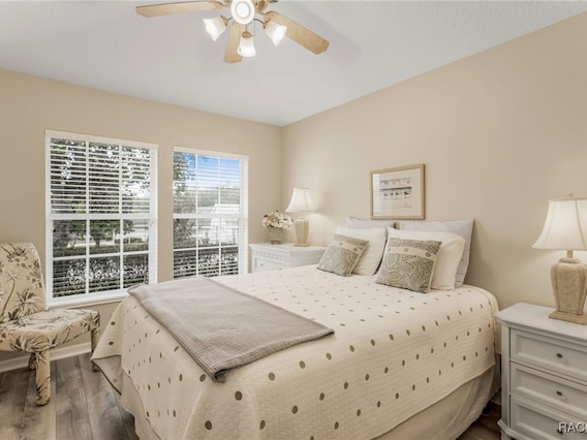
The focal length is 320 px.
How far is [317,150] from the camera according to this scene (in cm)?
389

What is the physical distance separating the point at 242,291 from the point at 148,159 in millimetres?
2202

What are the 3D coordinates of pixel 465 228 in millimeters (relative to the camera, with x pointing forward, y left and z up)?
(2368, -1295, -66)

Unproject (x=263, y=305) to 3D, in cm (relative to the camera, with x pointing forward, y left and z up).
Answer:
(178, 17, -47)

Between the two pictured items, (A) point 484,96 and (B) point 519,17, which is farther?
(A) point 484,96

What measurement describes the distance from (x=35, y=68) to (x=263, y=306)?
2852mm

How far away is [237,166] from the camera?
4.24m

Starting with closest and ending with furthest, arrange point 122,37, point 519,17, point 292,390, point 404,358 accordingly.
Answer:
point 292,390 < point 404,358 < point 519,17 < point 122,37

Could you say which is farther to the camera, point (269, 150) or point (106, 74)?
point (269, 150)

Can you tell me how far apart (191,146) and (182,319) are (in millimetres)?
2668

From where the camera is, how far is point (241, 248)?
4301 millimetres

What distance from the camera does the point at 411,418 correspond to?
1.54 metres

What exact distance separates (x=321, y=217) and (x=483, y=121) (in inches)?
77.5

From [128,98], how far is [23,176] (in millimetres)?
1190

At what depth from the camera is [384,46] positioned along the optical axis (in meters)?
2.33

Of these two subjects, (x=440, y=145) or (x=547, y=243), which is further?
(x=440, y=145)

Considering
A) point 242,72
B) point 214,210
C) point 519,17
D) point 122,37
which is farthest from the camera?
point 214,210

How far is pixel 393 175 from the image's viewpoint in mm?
2977

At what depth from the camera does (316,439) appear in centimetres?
116

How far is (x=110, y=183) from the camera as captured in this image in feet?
11.0

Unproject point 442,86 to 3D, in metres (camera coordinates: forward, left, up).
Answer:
(2.60, -1.23, 1.10)

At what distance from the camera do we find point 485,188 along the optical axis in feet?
7.68

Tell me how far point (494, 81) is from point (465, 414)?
2249mm
